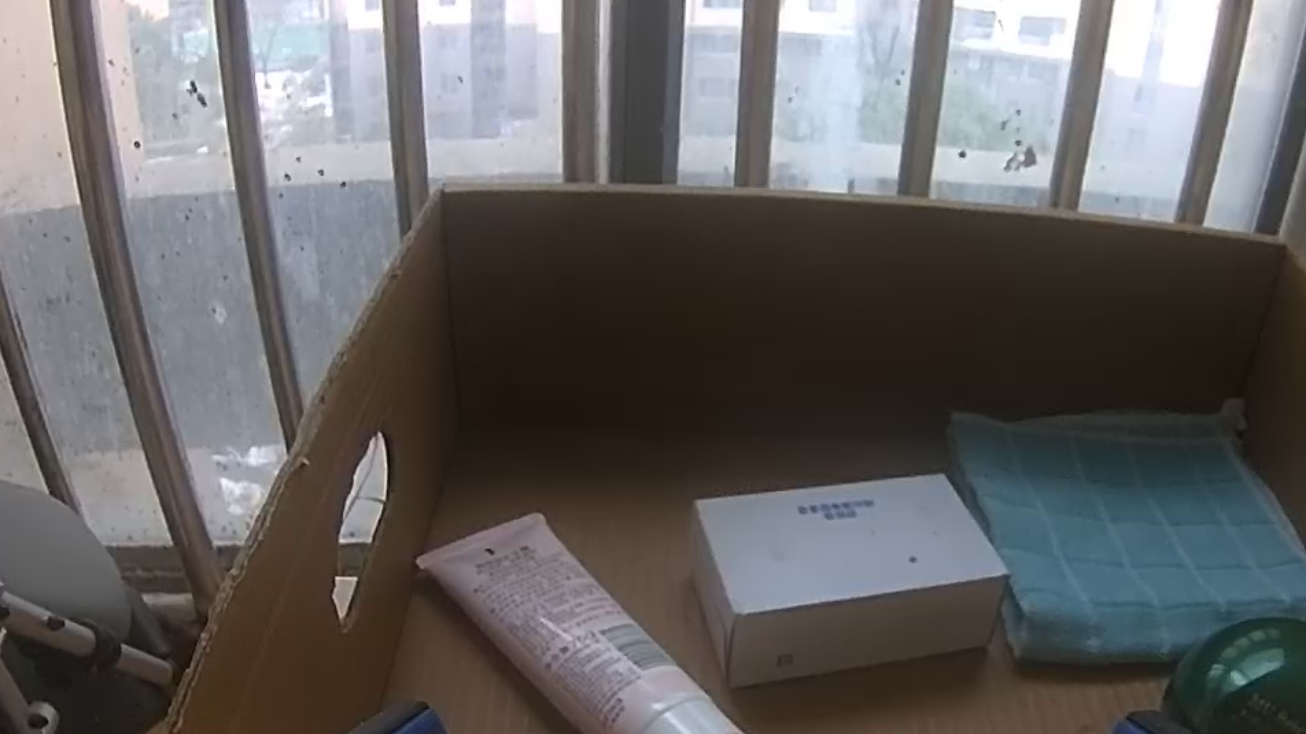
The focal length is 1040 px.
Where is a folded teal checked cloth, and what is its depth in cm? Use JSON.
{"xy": [1133, 534], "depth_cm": 43.8}
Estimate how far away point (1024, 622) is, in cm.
38.3
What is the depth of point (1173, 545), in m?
0.433
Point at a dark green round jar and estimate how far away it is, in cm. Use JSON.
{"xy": [1277, 685], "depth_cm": 31.4}
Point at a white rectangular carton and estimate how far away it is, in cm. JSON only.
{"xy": [845, 575], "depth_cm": 35.0}
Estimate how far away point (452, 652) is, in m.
0.364
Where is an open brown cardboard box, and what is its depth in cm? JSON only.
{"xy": [557, 342], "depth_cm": 42.9}
